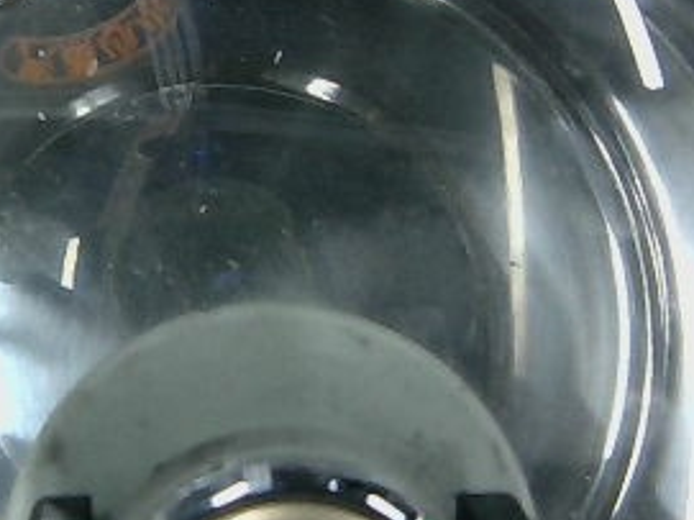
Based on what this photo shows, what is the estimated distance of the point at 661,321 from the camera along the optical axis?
213 mm

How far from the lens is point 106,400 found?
0.508 ft

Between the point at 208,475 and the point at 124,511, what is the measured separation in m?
0.013

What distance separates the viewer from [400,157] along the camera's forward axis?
0.210m

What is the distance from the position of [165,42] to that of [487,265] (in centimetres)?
6.8

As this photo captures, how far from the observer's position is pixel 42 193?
0.201 m

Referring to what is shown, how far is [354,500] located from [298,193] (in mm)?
83

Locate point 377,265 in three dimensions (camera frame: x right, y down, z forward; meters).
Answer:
(0.005, 0.001, 0.209)

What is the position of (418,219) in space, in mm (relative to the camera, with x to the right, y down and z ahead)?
(12, -7, 211)

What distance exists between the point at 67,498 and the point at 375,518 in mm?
41

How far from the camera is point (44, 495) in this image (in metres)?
0.152

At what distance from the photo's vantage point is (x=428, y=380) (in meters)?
0.162

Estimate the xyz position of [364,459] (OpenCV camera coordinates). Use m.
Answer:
(0.002, 0.023, 0.142)

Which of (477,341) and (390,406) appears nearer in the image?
(390,406)

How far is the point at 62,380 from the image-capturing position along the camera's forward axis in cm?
20.1

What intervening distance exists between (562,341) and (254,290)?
2.13 inches

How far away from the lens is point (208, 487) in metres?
0.134

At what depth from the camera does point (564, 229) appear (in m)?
0.212

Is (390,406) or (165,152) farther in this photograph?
(165,152)

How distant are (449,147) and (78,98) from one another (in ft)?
0.213
